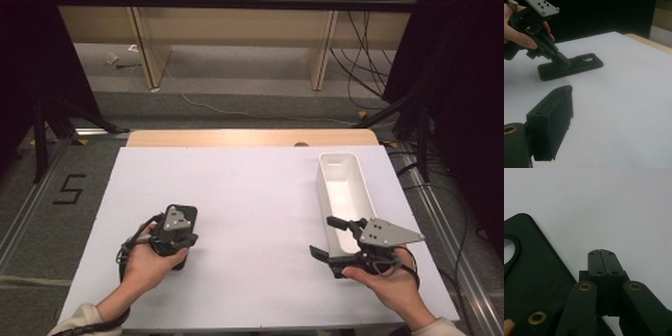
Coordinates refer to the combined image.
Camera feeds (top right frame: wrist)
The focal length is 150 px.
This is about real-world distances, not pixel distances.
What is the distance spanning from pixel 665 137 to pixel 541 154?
20.8 centimetres

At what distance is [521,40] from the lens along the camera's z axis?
0.965 feet

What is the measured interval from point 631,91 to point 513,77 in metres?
0.283

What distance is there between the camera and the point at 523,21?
0.306 m

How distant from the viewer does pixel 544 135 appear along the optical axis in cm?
6.9

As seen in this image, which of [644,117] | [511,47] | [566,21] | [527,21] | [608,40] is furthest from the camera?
[566,21]

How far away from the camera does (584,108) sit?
0.289 meters

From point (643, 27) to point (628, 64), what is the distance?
1.234m

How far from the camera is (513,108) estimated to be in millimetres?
305

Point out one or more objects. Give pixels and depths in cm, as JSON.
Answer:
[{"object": "case", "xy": [579, 66], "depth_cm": 40.8}]

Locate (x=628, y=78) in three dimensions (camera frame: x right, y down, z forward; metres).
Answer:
(0.098, -0.013, 0.358)

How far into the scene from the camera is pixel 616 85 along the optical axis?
1.111 feet

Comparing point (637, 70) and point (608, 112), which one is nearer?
point (608, 112)

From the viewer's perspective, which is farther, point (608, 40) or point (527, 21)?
point (608, 40)

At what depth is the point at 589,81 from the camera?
0.361 m

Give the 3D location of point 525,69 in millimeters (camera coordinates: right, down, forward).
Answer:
(-159, -37, 427)

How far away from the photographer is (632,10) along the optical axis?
1368 mm

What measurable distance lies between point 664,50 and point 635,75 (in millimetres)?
252
